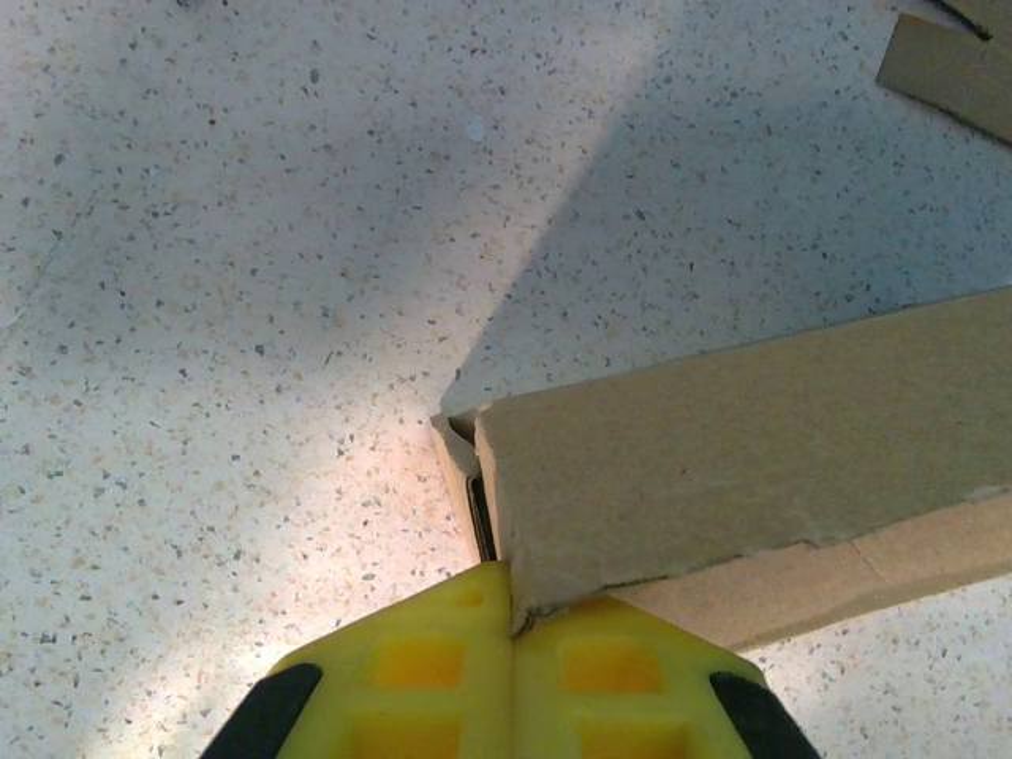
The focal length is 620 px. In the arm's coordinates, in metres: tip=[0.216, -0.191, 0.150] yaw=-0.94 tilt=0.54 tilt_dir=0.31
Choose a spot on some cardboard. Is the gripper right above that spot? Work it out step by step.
Cardboard: pixel (957, 70)
Going straight down, the gripper lands at: (446, 484)
Gap right in the image ≈ 0.219 m
Gap up in the image ≈ 0.174 m
Image right, in the arm's axes = (cos(yaw), sin(yaw)) = (cos(-0.94), sin(-0.94)) = (0.590, -0.808)
Image up, in the arm's axes = (-sin(yaw), cos(yaw)) = (0.808, 0.590)
Move = gap right · image right + gap up · image up = 0.219 · (0.590, -0.808) + 0.174 · (0.808, 0.590) = (0.270, -0.074) m
New position = tip + move = (0.216, -0.191) + (0.270, -0.074) = (0.486, -0.265) m
Distance to move = √(0.270² + (-0.074)²) = 0.280 m
Lined up (within 0.02 m)? 0.280 ≥ 0.02, so no
